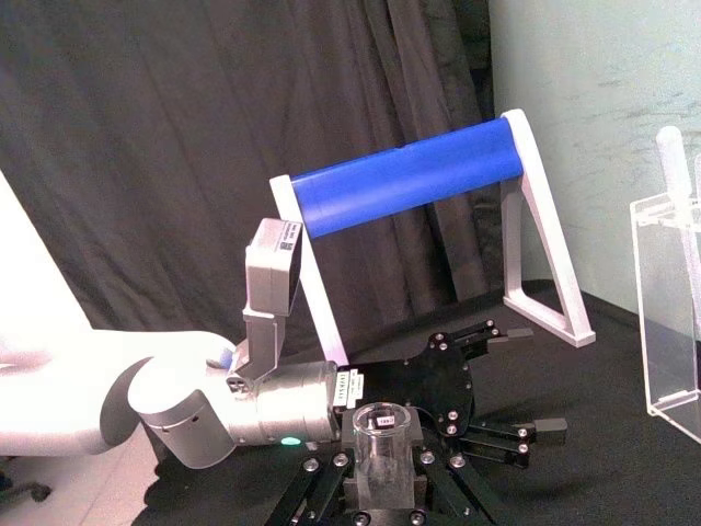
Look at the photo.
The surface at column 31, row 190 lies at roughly 1.18 m from the camera.
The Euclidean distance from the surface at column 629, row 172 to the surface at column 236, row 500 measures 0.87 m.
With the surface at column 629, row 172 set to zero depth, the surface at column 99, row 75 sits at 0.25 m.
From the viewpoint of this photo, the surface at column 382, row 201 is 0.47 m away.
